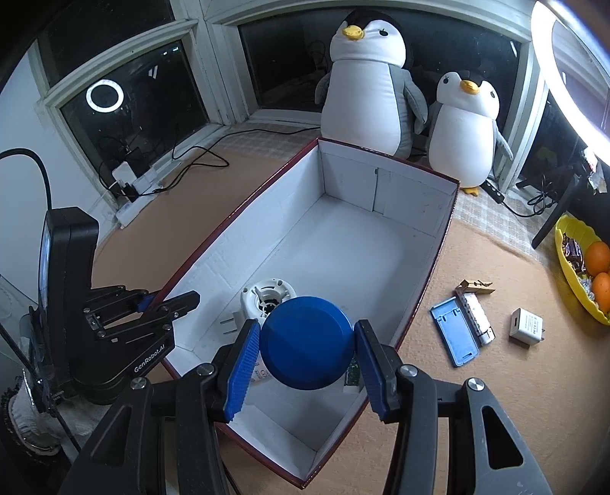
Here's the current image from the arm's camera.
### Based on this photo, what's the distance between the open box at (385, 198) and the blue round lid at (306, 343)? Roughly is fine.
about 25 centimeters

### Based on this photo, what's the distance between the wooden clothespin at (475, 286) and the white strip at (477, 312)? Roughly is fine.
about 3 centimeters

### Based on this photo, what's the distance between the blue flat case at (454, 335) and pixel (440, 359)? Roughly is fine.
about 3 centimeters

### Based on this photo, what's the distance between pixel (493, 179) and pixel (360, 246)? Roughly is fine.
about 35 centimeters

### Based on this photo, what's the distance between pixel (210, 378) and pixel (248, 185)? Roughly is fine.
about 39 centimeters

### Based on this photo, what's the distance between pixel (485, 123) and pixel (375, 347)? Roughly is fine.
about 38 centimeters

